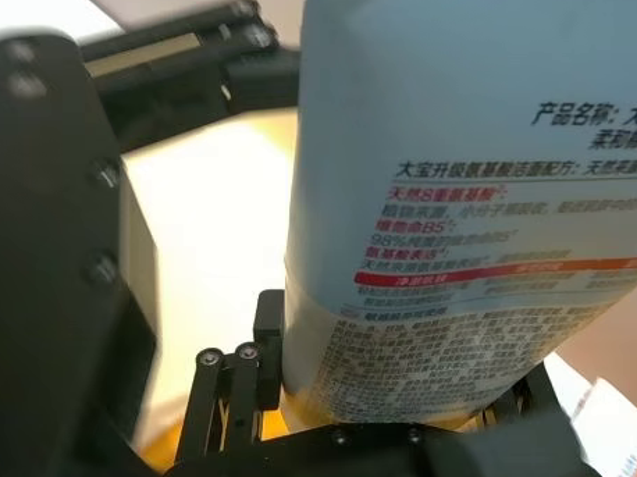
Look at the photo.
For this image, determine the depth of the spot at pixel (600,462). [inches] roughly 10.4 inches
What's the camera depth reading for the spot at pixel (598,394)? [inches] roughly 11.3 inches
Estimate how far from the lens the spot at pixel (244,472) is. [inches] roughly 4.6 inches
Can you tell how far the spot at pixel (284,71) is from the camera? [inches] roughly 4.6 inches
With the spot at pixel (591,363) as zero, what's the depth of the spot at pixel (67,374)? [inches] roughly -12.5 inches
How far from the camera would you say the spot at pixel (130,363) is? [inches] roughly 2.9 inches
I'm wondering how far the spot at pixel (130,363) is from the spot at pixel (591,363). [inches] roughly 15.0 inches
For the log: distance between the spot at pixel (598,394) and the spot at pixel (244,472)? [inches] roughly 9.4 inches
